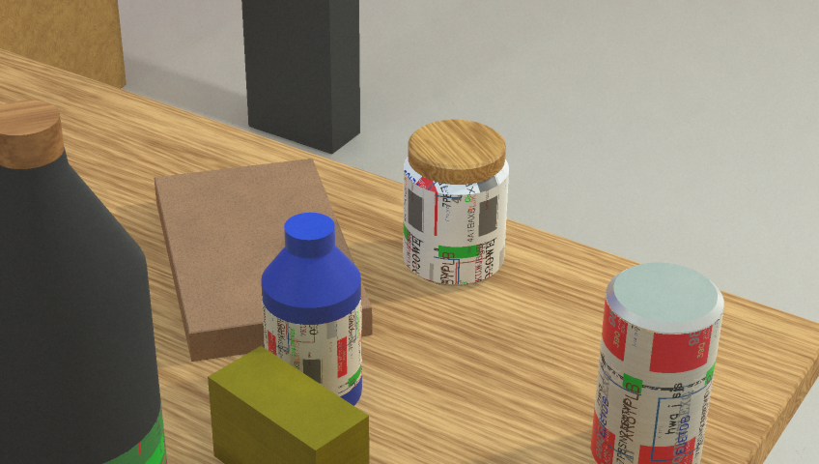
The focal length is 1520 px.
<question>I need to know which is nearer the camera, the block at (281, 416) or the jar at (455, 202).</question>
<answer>block</answer>
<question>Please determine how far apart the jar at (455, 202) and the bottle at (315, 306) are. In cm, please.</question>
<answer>16.4</answer>
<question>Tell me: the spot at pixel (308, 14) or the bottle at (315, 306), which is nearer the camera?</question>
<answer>bottle at (315, 306)</answer>
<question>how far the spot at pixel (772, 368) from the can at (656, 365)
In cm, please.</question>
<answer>18.2</answer>
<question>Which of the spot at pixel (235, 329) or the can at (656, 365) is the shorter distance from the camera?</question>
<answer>can at (656, 365)</answer>
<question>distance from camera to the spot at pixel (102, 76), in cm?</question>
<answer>258.7</answer>
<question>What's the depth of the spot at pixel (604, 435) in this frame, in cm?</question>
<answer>89.1</answer>
